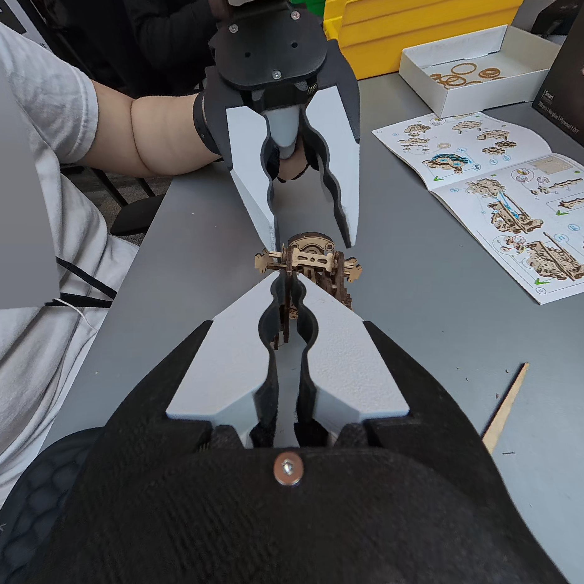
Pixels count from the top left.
- point x=493, y=228 depth (from camera): 232 millimeters
- point x=245, y=5 depth (from camera): 158 millimeters
- point x=426, y=274 depth (from camera): 220 millimeters
- point x=383, y=198 depth (from camera): 282 millimeters
